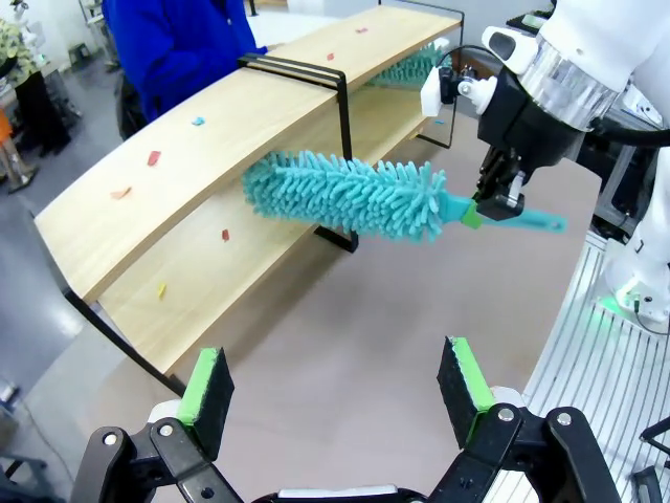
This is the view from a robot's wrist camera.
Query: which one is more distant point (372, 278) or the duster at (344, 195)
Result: point (372, 278)
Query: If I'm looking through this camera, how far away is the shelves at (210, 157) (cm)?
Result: 40.6
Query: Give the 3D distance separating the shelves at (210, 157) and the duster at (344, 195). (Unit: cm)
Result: 16.1
